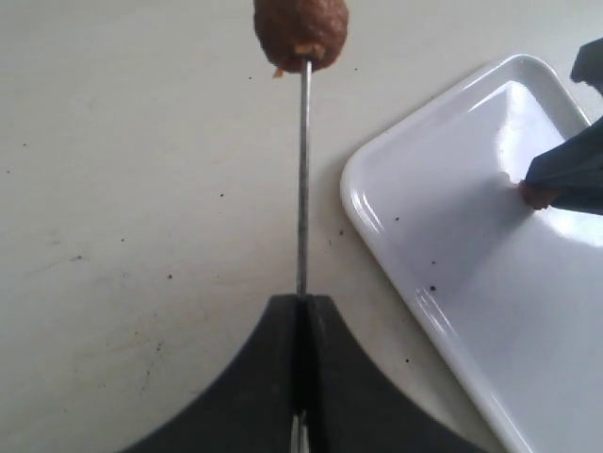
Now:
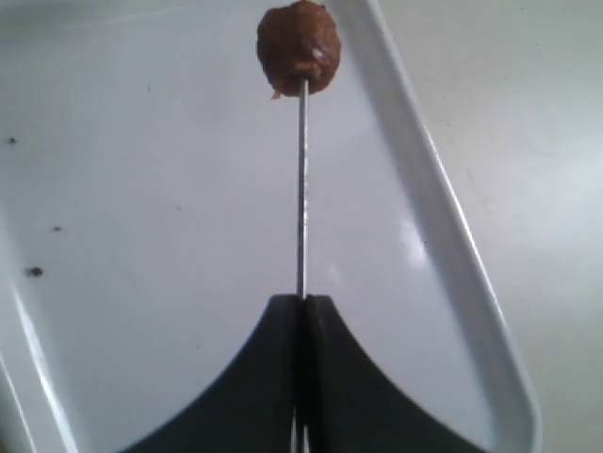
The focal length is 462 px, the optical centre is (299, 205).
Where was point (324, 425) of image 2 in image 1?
on the gripper
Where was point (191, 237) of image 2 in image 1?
[502, 251]
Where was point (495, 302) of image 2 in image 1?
out of view
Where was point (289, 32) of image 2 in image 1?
moved
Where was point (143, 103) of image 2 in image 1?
[454, 180]
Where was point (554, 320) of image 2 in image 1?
out of view
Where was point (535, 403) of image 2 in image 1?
out of view
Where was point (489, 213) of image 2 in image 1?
out of view
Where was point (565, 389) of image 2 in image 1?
out of view
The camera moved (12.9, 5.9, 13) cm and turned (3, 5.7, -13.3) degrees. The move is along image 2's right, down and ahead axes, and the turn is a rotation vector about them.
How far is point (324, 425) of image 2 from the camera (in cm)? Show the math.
Same point in image 1: it moves with the camera, so can't triangulate
Depth ≈ 6.6 cm
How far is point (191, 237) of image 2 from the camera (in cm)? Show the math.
Same point in image 1: (502, 251)
Lens distortion: small
Without the rotation = (502, 251) rotated by (-3, -5.7, 13.3) degrees = (433, 312)
Disparity in x = 433 - 191 = 242 px
Pixels from centre = 433 - 299 = 134 px
Depth = (focal length · move right - pixels from centre · move ahead) / disparity = (462 · 12.9 - 134 · 13) / 242 = (5959.8 - 1742) / 242 = 4217.8 / 242 = 17.4 cm
